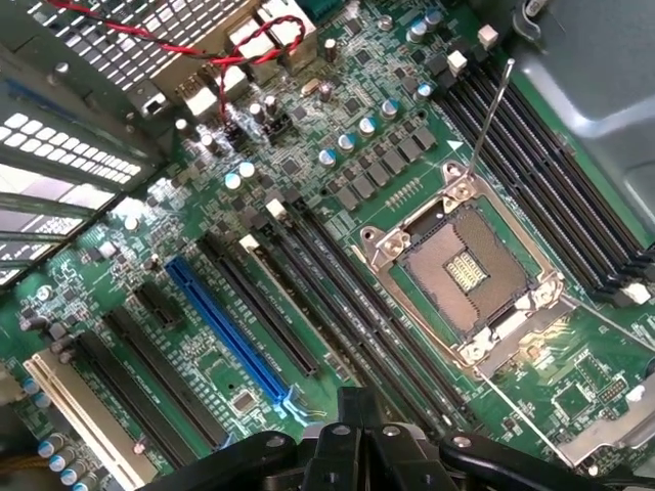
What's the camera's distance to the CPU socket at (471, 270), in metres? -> 0.216
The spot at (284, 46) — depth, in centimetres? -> 17.8
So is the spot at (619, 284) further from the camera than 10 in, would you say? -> No
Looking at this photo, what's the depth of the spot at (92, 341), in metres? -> 0.204
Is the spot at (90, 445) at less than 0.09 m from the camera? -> No
